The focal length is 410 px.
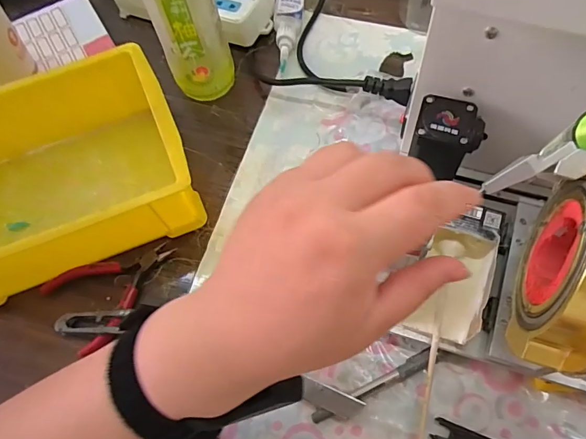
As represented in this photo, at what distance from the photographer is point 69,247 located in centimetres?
35.3

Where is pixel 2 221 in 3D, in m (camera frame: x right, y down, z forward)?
(-0.287, 0.005, 0.438)

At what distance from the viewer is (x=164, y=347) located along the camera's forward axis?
0.630ft

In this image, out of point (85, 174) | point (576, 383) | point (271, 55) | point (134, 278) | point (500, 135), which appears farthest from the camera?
point (271, 55)

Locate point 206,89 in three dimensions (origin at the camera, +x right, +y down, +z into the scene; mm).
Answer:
(-89, -135, 470)

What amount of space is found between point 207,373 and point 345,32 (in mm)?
455

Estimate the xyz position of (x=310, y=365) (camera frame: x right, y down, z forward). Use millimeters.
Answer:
(8, 66, 180)

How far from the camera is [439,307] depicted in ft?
1.077

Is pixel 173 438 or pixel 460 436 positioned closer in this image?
pixel 173 438

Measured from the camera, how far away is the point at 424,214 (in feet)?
0.532

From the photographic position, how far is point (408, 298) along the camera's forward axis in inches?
7.14

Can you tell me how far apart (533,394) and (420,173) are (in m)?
0.256

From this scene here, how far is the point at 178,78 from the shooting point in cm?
47.0

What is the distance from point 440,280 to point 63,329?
33.0 cm

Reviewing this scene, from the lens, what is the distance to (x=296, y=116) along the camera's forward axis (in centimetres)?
47.1

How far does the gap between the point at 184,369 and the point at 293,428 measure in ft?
0.565

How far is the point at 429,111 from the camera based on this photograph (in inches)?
12.45

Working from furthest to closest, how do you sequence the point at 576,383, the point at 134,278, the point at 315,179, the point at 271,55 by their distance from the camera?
the point at 271,55 → the point at 134,278 → the point at 576,383 → the point at 315,179

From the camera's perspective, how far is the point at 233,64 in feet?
1.597

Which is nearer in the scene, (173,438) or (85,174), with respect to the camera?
(173,438)

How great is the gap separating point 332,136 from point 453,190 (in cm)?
28.7

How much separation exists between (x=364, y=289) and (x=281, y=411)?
0.695ft

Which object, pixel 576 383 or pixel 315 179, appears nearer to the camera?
pixel 315 179
